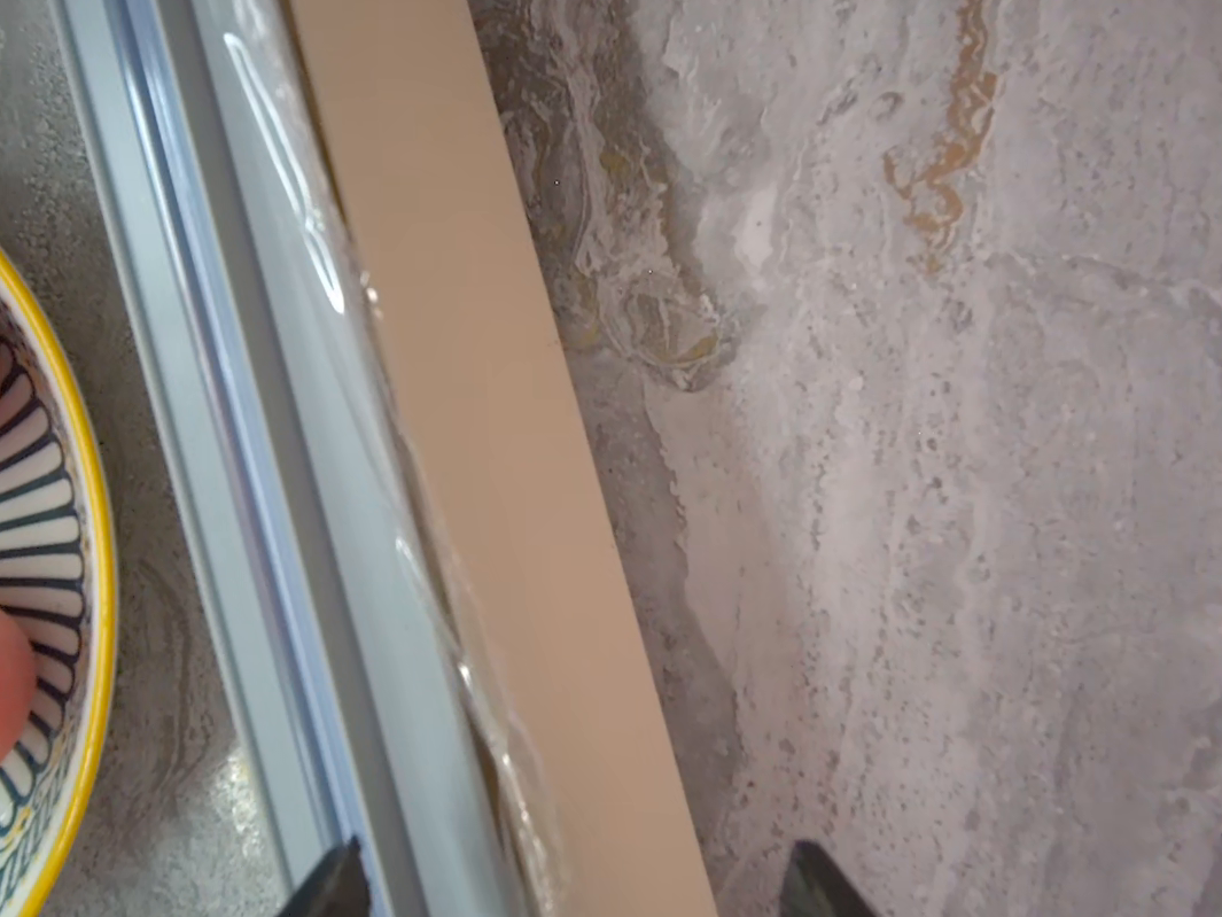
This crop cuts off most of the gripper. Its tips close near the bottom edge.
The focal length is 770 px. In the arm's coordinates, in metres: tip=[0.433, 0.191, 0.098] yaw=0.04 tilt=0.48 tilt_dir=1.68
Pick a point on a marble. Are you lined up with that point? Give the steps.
Marble: pixel (1102, 216)
Spot straight below the gripper: (581, 688)
Gap right in the picture ≈ 0.115 m
Gap up in the picture ≈ 0.101 m
Picture right, in the arm's axes = (cos(yaw), sin(yaw)) = (cos(0.04), sin(0.04)) = (0.999, 0.040)
Picture up, in the arm's axes = (-sin(yaw), cos(yaw)) = (-0.040, 0.999)
Move = gap right × picture right + gap up × picture up = 0.115 × (0.999, 0.040) + 0.101 × (-0.040, 0.999) = (0.111, 0.105) m
Goal = tip + move = (0.433, 0.191) + (0.111, 0.105) = (0.544, 0.296) m
Distance to move = √(0.111² + 0.105²) = 0.153 m
Lined up (within 0.02 m)? 0.153 ≥ 0.02, so no
